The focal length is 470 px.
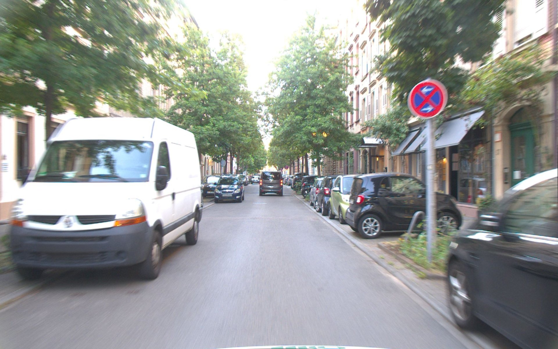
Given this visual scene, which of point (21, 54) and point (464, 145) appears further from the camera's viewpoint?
point (464, 145)

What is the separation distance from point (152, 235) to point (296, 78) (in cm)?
2286

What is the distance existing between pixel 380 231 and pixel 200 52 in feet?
19.1

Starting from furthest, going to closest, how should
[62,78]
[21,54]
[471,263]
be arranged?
[62,78], [21,54], [471,263]

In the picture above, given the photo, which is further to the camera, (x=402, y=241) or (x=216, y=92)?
(x=216, y=92)

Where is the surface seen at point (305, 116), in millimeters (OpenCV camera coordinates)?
(1287, -3158, 28017)

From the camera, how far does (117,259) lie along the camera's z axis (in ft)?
20.6

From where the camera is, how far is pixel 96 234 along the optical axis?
614 cm

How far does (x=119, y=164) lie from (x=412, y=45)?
17.7 feet

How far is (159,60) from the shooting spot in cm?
1056

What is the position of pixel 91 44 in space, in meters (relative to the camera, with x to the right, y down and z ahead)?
(-4.21, -2.65, 10.28)

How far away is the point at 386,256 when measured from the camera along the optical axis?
8918mm

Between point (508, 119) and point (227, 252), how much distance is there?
9.16 m

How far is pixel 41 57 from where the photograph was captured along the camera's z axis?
7660mm

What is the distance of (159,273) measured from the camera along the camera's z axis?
6.95 meters

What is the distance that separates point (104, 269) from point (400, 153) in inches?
813

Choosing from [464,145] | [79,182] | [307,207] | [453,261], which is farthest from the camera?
[307,207]

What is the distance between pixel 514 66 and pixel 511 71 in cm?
19

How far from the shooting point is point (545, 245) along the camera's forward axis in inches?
136

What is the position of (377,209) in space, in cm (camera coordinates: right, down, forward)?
(230, 88, 1145)

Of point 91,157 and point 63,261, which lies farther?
point 91,157

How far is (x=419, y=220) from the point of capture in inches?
455

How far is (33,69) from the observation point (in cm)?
783
